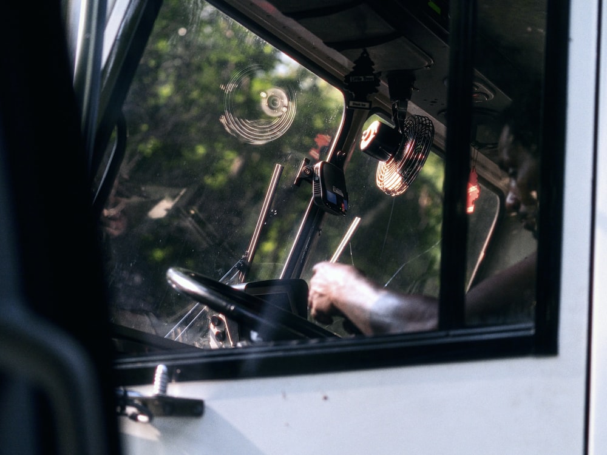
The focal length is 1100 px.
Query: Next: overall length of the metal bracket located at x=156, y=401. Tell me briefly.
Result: About 18 cm, I think.
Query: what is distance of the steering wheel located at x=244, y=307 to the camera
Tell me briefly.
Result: About 268 cm from the camera.
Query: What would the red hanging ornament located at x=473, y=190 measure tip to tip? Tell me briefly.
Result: Probably 11 cm.
